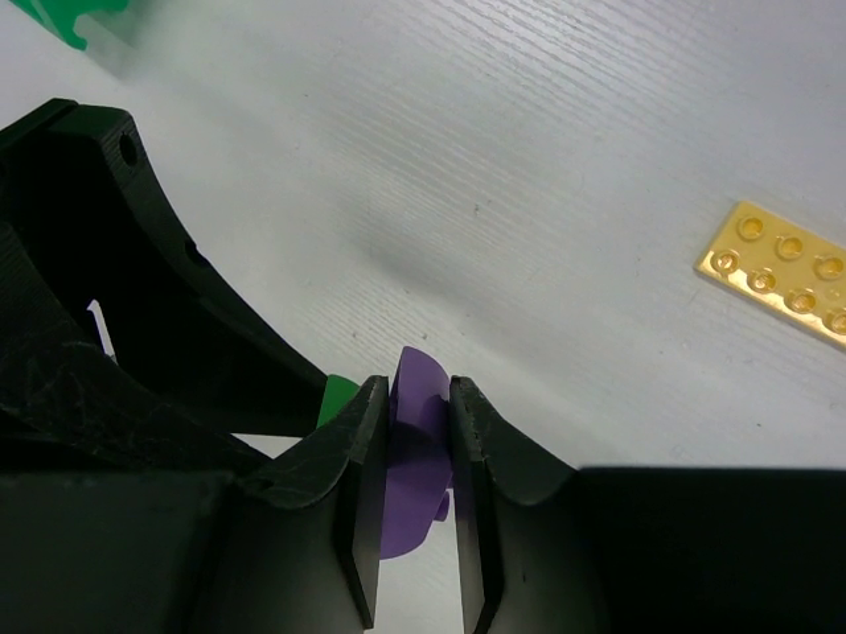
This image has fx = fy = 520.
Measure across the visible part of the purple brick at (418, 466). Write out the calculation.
Real span: about 5.7 cm
Edges: (413, 549), (427, 355)
Apparent span = sqrt((427 - 413)^2 + (549 - 355)^2) = 195 px
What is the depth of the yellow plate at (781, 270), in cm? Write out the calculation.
Real span: about 3.2 cm
Edges: (769, 308), (810, 232)
Apparent span = sqrt((810 - 769)^2 + (308 - 232)^2) = 86 px
Distance from the camera = focal length * real span / apparent span = 520 * 3.2 / 86 = 19.3 cm
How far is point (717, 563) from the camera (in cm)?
2.9
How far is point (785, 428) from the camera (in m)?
0.222
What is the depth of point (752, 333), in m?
0.219
